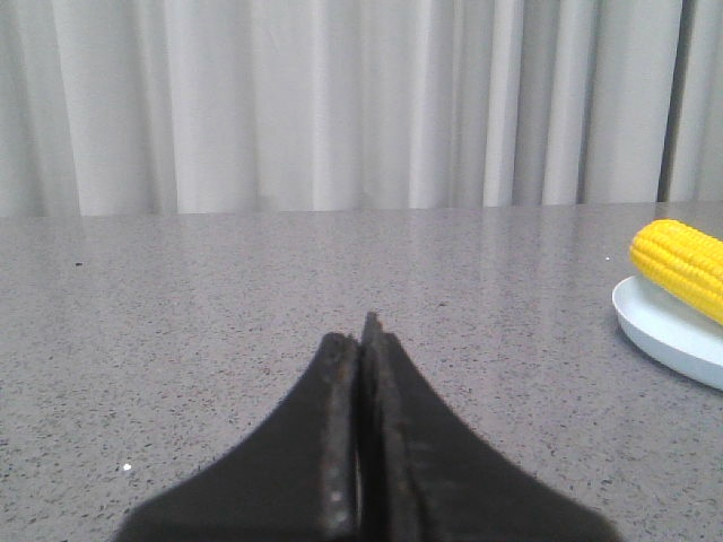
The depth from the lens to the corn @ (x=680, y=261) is 38.3 cm.
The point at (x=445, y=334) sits 38.4 cm from the camera.
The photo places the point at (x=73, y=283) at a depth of 49.6 cm.
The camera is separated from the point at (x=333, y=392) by 9.1 cm.
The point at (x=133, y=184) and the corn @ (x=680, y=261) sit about 64.7 cm from each other.
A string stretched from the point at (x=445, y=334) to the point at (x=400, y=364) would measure 28.8 cm.
